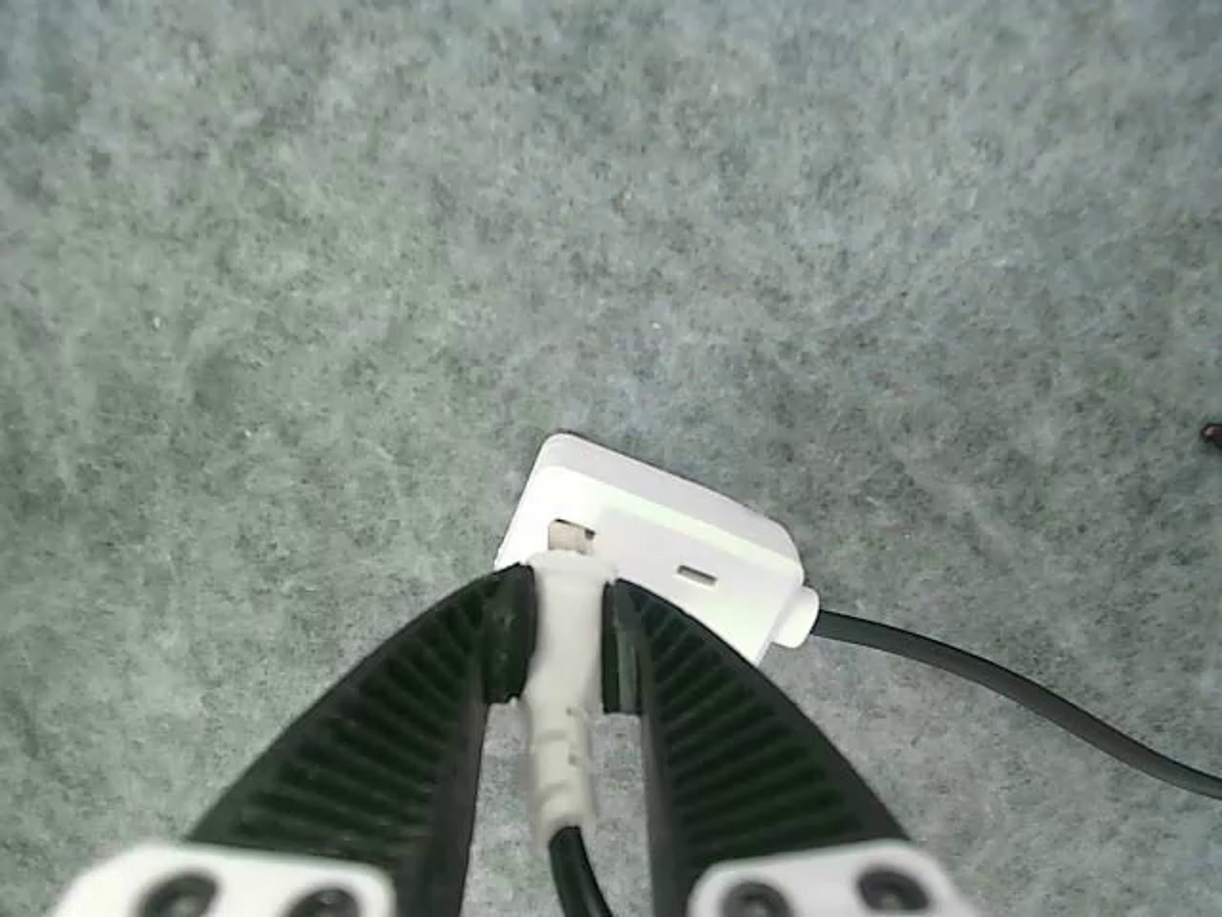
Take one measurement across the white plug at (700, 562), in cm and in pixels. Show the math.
Physical span ≈ 5.4 cm
Edges: (522, 497), (818, 606)
Apparent span = √((818 − 522)² + (606 − 497)²) = 315 px
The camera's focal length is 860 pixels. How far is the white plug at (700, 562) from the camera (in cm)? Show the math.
Distance = focal length × physical span ÷ apparent span = 860 × 5.4 ÷ 315 = 14.7 cm
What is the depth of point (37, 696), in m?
0.17
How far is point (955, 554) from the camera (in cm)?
15.9
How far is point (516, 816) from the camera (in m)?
0.18
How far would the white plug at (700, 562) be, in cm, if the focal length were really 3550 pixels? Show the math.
Distance = focal length × physical span ÷ apparent span = 3550 × 5.4 ÷ 315 = 60.9 cm
